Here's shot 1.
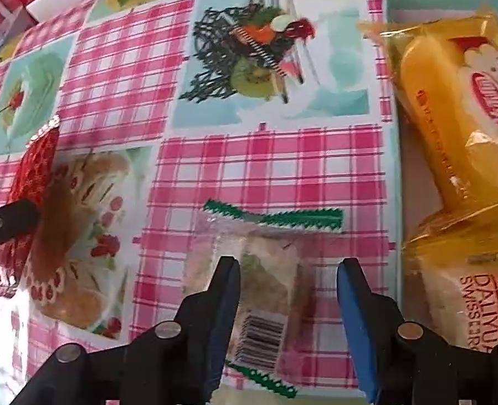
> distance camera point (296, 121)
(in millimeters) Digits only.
172
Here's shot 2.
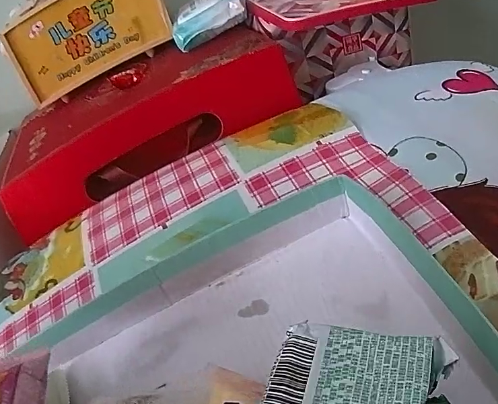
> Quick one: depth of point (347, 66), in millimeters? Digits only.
508
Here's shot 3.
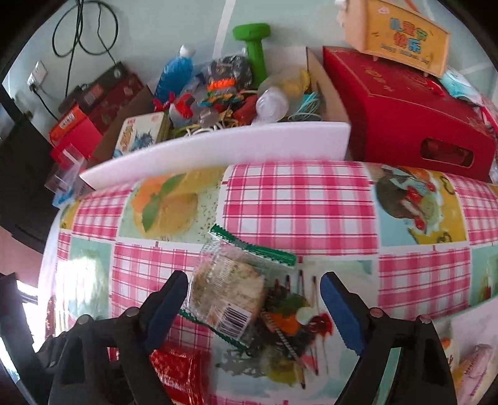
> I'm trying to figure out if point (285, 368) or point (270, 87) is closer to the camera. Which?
point (285, 368)
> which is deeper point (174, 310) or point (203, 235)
point (203, 235)
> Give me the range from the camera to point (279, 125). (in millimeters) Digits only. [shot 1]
174
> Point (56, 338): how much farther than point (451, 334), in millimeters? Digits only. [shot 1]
86
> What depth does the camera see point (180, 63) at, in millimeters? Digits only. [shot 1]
214
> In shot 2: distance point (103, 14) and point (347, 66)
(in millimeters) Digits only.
316
